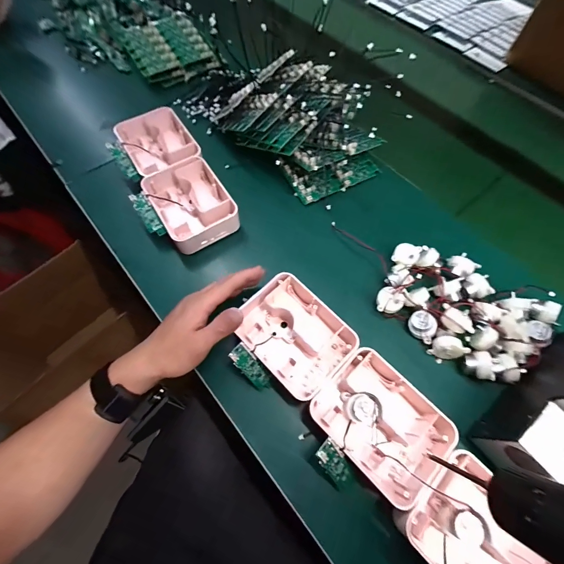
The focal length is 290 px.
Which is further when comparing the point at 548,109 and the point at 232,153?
the point at 548,109

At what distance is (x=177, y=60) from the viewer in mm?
557

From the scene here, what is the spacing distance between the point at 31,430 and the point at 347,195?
48.2 centimetres

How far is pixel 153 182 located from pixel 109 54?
1.255 ft

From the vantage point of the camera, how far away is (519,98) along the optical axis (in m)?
0.65

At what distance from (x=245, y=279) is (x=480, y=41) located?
2.673 feet

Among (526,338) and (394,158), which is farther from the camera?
(394,158)

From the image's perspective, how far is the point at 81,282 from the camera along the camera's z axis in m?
0.89

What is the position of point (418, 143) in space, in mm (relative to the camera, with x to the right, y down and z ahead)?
(245, -247, 527)

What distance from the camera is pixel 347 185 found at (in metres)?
0.47

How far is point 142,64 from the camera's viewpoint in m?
0.54

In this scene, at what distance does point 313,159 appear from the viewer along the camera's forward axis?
1.440 ft

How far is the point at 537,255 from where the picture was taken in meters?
0.45

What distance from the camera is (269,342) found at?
36.2 centimetres

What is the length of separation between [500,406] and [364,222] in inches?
12.38

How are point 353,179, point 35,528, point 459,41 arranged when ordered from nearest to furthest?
1. point 35,528
2. point 353,179
3. point 459,41

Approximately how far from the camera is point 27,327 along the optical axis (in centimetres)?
77.2

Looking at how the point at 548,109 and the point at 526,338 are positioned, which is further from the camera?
the point at 548,109

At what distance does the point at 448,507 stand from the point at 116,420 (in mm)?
342

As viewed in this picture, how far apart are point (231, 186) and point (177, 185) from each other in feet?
0.26

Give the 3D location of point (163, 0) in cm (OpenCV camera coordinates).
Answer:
(-25.5, -60.5, 63.4)

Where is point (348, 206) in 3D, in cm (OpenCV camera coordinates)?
(10.8, -12.3, 47.9)

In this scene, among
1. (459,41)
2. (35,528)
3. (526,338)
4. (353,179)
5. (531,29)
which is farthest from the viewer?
(459,41)
